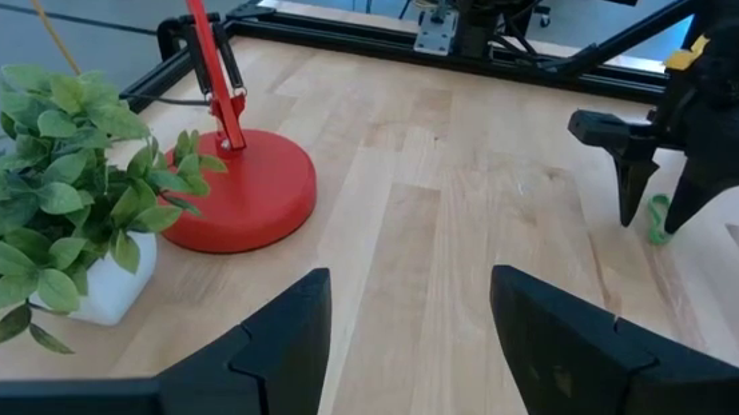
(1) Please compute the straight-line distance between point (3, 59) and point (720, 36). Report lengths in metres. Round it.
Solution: ~3.02 m
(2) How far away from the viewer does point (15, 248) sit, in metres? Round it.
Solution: ~0.20 m
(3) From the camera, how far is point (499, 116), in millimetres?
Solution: ~542 mm
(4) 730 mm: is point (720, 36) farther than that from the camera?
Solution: no
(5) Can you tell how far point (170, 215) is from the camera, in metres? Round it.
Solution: ~0.24 m
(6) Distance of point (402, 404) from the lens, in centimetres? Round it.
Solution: ~27 cm
